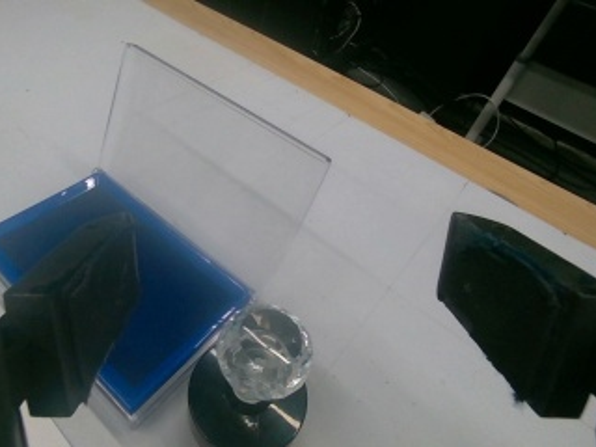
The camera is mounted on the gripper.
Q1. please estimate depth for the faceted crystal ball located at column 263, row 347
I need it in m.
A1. 0.140

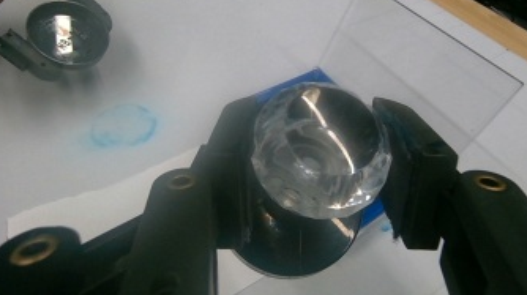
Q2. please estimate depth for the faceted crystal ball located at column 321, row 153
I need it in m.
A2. 0.084

